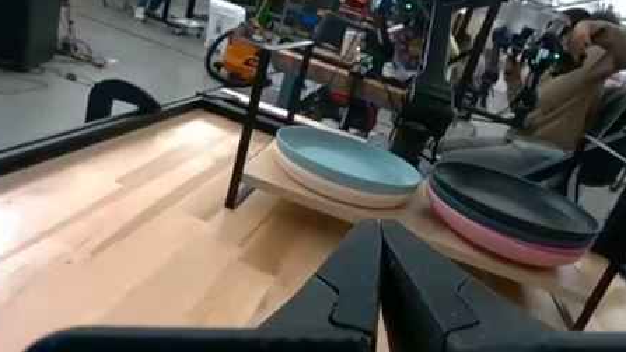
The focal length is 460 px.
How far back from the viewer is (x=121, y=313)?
0.335 metres

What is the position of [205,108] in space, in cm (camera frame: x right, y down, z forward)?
(-18.8, -11.9, 80.9)

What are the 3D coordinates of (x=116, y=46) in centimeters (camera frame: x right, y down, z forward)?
(-182.6, -120.8, 430.9)

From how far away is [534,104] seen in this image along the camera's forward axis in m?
1.870

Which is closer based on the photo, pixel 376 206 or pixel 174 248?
pixel 174 248

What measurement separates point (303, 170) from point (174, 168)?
17.4 cm

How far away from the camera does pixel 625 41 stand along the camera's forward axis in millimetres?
1417

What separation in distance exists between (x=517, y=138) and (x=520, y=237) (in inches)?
67.93

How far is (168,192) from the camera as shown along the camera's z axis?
51.2cm

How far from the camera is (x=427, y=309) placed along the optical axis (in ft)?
0.220

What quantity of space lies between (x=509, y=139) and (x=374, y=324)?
214.1cm

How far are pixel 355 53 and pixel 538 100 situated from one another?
0.852 m

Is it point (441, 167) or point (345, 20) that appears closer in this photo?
point (441, 167)

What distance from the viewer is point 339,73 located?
1.752 m

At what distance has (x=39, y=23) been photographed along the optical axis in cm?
321.5

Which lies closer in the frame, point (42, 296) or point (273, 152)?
point (42, 296)

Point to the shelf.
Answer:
(412, 216)

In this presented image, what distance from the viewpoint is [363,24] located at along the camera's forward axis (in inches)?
83.20
